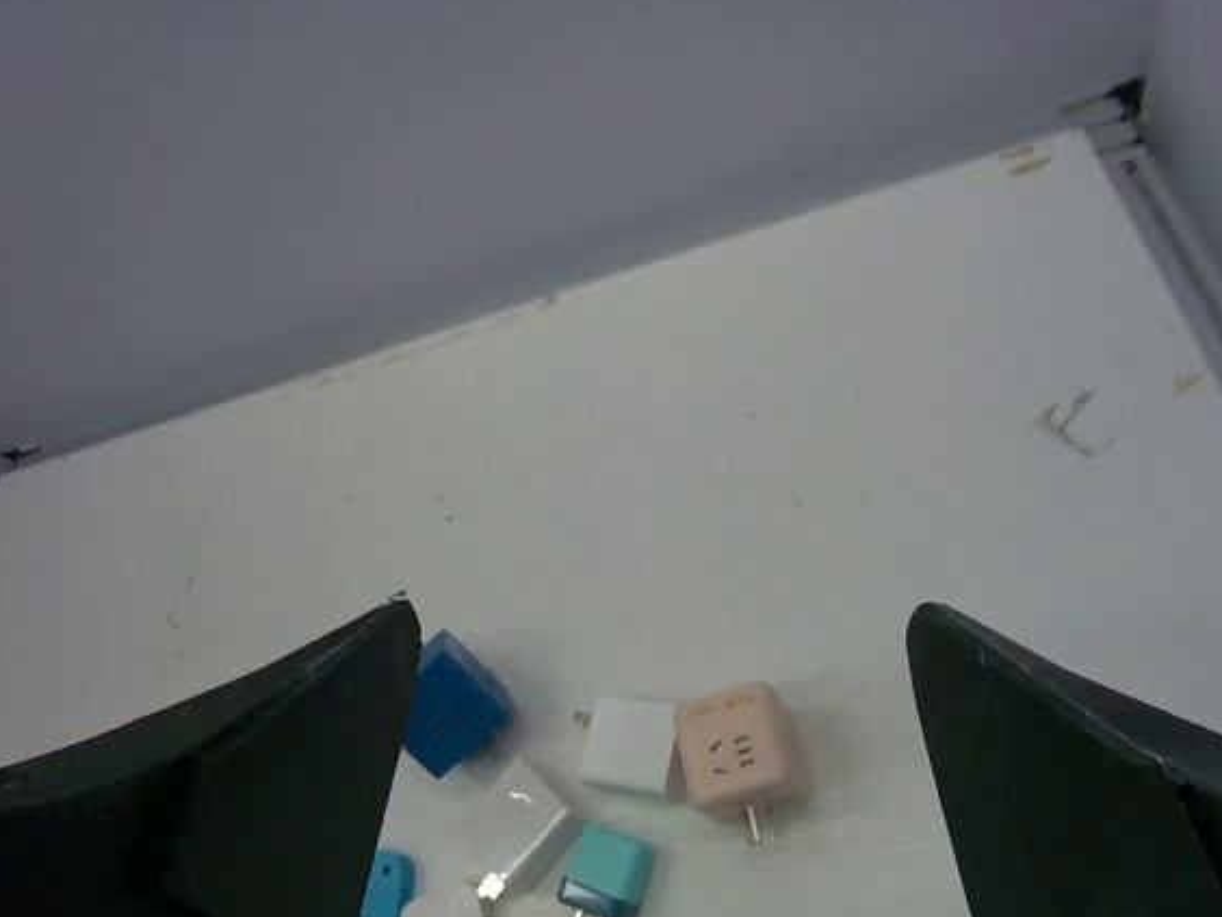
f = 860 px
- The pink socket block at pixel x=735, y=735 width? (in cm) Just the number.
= 6.2
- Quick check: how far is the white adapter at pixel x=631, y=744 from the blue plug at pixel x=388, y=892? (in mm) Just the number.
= 178
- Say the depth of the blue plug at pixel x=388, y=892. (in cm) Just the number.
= 51.3
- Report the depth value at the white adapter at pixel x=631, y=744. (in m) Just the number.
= 0.491
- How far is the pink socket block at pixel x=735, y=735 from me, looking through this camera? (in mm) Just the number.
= 446
